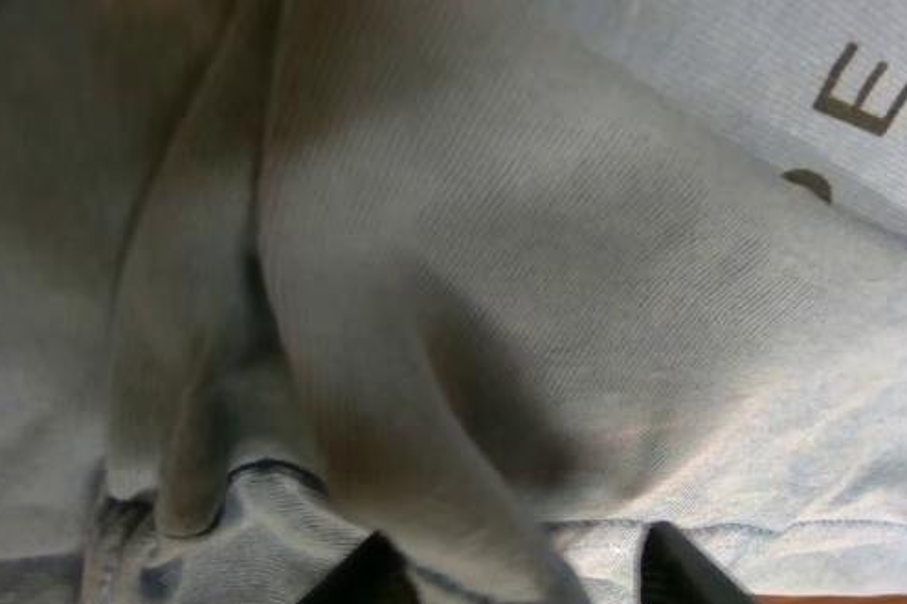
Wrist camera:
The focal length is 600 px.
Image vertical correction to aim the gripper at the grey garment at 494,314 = up
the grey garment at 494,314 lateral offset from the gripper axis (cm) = left 0.4
